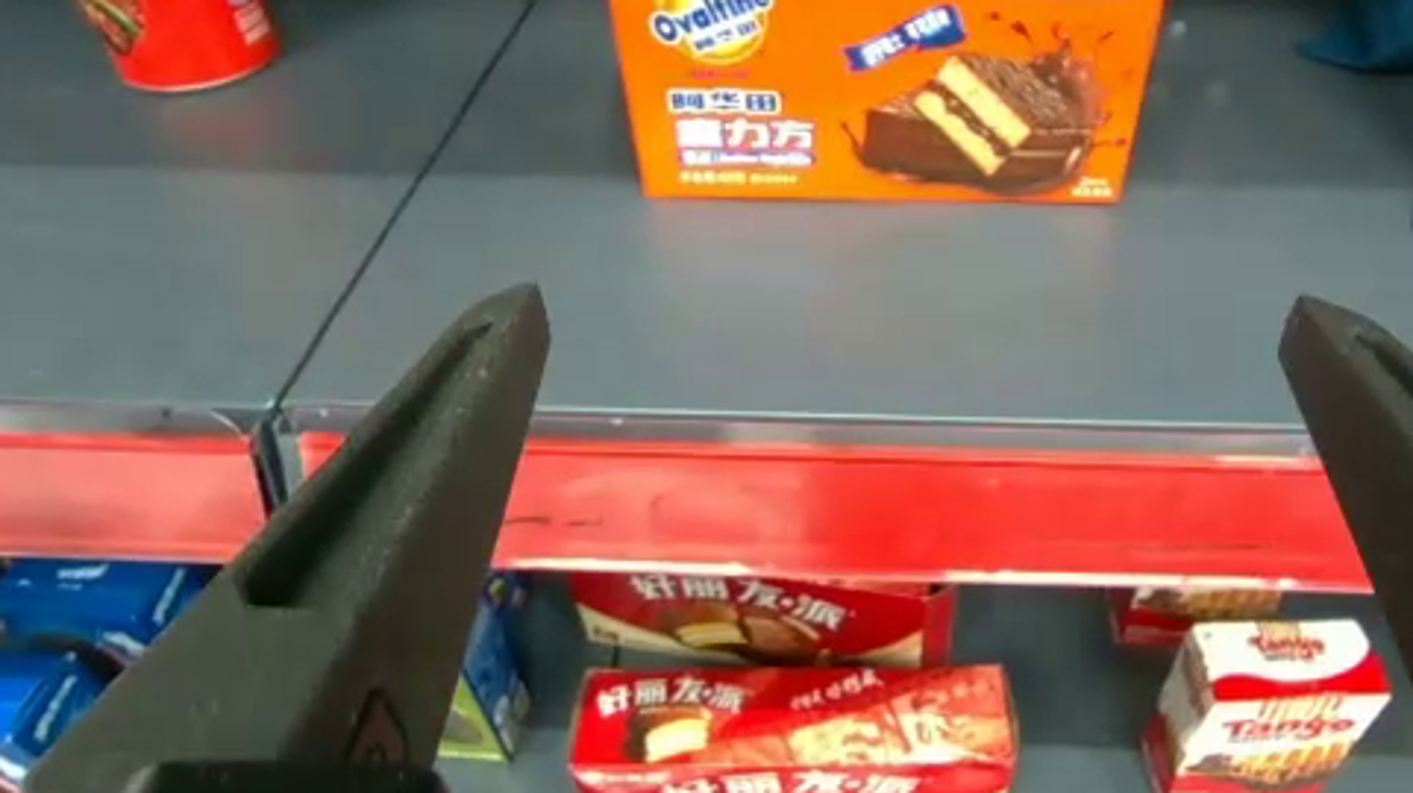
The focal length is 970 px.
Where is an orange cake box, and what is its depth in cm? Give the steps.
Pixel: (888, 39)
Opposite edges: (617, 39), (1155, 42)
Apparent size = √((1155 − 617)² + (42 − 39)²) = 538 px
Physical size ≈ 18.7 cm
Distance = focal length × physical size ÷ apparent size = 970 × 18.7 ÷ 538 = 33.7 cm
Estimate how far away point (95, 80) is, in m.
0.424
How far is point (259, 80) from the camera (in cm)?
42.4
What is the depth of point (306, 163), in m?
0.378
